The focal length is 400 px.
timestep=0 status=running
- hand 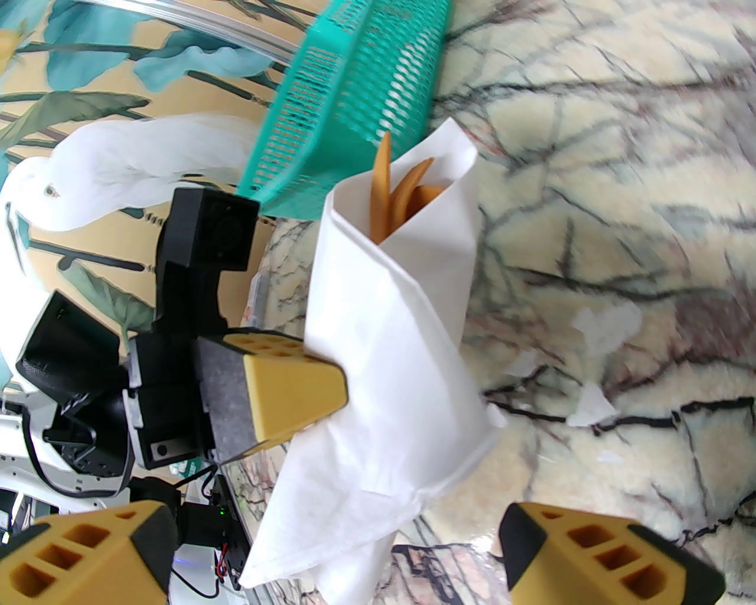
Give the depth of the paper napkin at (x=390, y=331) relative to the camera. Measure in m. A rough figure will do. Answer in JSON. {"value_m": 0.13}
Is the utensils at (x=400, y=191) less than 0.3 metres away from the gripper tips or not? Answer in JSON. {"value": true}
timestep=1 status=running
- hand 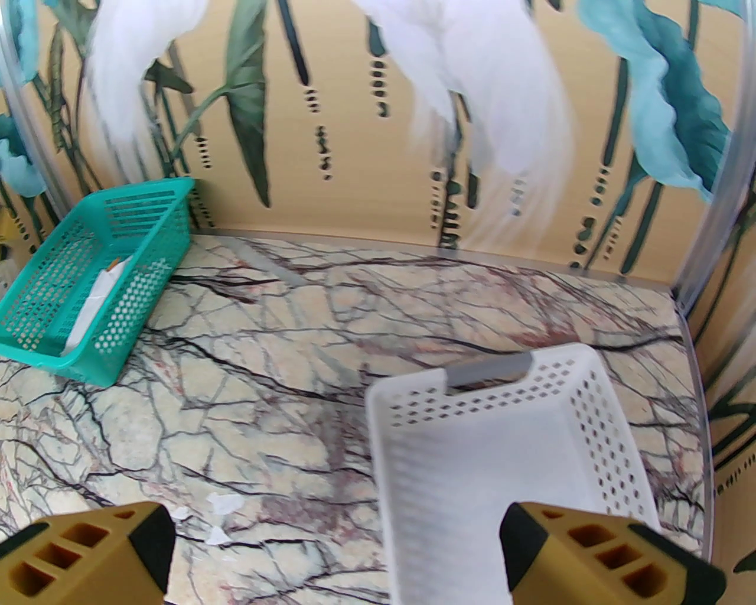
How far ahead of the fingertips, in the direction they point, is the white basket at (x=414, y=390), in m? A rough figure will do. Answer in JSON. {"value_m": 0.18}
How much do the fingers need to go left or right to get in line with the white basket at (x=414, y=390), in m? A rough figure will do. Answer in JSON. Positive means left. {"left_m": -0.06}
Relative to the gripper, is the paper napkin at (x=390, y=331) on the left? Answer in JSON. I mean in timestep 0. {"value": false}
